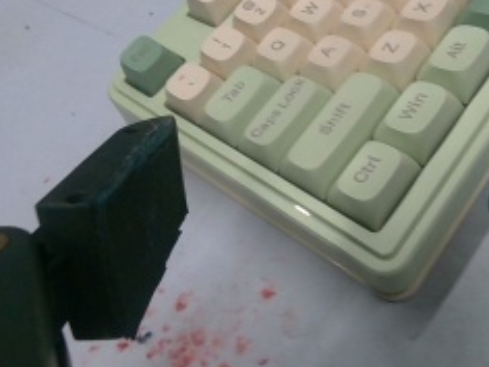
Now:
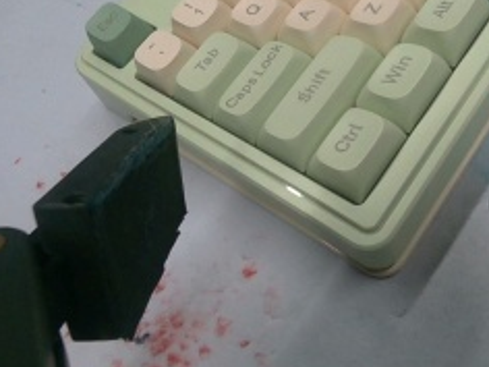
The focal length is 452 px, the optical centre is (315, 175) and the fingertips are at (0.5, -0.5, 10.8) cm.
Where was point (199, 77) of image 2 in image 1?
[226, 108]
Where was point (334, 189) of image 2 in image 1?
[352, 217]
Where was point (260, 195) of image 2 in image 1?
[282, 221]
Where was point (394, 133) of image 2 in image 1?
[410, 165]
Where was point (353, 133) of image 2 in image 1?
[371, 165]
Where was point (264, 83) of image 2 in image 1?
[287, 116]
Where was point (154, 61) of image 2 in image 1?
[183, 91]
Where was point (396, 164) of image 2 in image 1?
[412, 195]
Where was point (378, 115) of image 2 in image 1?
[394, 148]
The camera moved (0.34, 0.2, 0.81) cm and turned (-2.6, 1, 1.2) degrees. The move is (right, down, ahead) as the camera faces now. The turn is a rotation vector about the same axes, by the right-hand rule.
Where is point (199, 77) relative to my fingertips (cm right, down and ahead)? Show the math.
Match in image 1: (226, 108)
Lens distortion: small
With the camera's turn undone = (226, 108) rotated by (2.6, -1, -1.2) degrees = (215, 89)
Parallax in x = 215 - 199 = 16 px
Pixels from centre = 215 - 315 = -100 px
Depth = (focal length * move right - pixels from centre * move ahead) / parallax = (452 * 0.34 - (-100) * 0.81) / 16 = (153.68 - (-81)) / 16 = 234.68 / 16 = 14.7 cm
Right of the camera = (x - centre x) * depth / focal length = (199 - 315) * 14.7 / 452 = -3.8 cm
Down from the camera = (y - centre y) * depth / focal length = (77 - 175) * 14.7 / 452 = -3.2 cm
From the fingertips = (right, down, depth) - fingertips = (-3.8, -3.2, 14.7) - (0.5, -0.5, 10.8) = (-4.3, -2.7, 3.9) cm
Between the fingers? no
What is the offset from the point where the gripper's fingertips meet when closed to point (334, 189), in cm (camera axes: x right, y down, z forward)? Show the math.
Match in image 1: (352, 217)
Lens distortion: small
With the camera's turn undone = (352, 217) rotated by (2.6, -1, -1.2) degrees = (345, 196)
Parallax in x = 345 - 334 = 11 px
Pixels from centre = 345 - 315 = 30 px
Depth = (focal length * move right - pixels from centre * move ahead) / parallax = (452 * 0.34 - 30 * 0.81) / 11 = (153.68 - 24.3) / 11 = 129.38 / 11 = 11.8 cm
Right of the camera = (x - centre x) * depth / focal length = (334 - 315) * 11.8 / 452 = 0.5 cm
Down from the camera = (y - centre y) * depth / focal length = (189 - 175) * 11.8 / 452 = 0.4 cm
From the fingertips = (right, down, depth) - fingertips = (0.5, 0.4, 11.8) - (0.5, -0.5, 10.8) = (0.0, 0.9, 1.0) cm
Between the fingers? maybe
